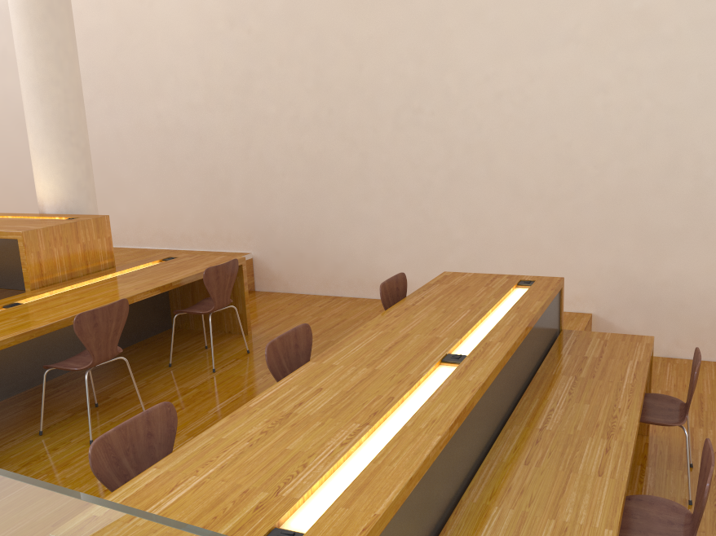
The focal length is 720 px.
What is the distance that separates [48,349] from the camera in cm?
475

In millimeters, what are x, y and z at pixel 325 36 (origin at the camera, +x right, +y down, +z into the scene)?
(-272, -1966, 6189)

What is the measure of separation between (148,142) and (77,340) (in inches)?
111

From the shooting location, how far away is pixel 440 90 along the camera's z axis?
5863 mm

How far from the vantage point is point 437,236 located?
613 cm

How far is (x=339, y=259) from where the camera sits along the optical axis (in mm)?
6571

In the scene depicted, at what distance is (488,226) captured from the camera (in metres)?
5.92

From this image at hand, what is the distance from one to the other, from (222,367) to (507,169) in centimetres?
272

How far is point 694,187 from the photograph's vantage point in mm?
5223

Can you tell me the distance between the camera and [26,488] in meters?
1.76

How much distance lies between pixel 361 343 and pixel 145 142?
476 centimetres

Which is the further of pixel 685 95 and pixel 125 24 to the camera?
pixel 125 24

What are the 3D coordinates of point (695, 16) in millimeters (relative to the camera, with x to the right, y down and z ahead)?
(2338, -1743, 5006)

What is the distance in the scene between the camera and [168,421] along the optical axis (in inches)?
95.8

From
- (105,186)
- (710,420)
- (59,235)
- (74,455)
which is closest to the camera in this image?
(74,455)

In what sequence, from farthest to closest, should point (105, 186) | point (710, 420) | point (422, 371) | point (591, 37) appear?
point (105, 186) > point (591, 37) > point (710, 420) > point (422, 371)

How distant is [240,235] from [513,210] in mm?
2644

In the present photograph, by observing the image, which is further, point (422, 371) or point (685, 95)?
point (685, 95)

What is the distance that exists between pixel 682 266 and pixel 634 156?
0.90m

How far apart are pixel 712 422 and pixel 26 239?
4423mm

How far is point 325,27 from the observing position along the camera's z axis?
6.17 m

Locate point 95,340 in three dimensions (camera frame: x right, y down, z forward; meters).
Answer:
(-1.36, 0.38, 3.77)

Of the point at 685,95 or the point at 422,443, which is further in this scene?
the point at 685,95
